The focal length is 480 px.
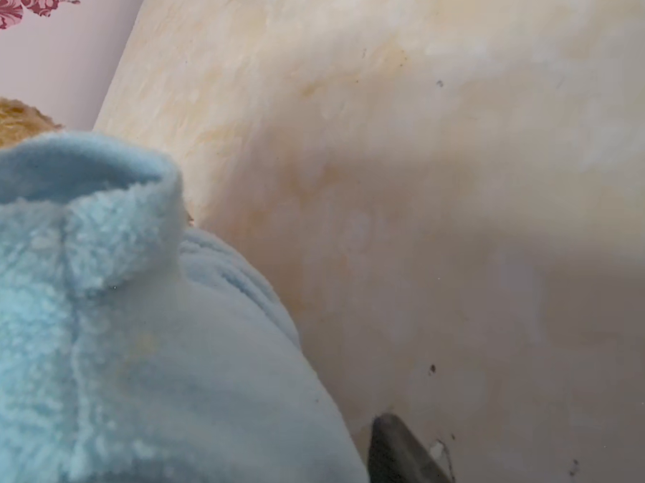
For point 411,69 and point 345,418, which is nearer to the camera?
point 345,418

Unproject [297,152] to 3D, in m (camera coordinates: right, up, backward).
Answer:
(-0.015, 0.044, -0.248)

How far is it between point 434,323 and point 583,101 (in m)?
0.077

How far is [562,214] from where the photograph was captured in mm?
150

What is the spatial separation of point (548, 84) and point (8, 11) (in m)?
0.687

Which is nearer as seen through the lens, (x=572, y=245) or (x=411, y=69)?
(x=572, y=245)

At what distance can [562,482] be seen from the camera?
13.4 cm

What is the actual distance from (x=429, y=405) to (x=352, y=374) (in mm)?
31

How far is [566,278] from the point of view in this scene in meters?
0.145

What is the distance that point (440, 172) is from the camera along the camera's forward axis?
7.17 inches

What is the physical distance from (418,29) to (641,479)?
16.0cm

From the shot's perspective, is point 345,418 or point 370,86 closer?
point 345,418

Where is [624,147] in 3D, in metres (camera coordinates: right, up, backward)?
(0.079, 0.025, -0.143)

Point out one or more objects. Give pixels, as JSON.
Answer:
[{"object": "sleeve", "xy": [46, 207]}]

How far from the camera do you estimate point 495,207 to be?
0.164m

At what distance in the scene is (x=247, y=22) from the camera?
0.343m

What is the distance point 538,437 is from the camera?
140mm

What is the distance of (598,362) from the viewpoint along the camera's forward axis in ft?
0.444
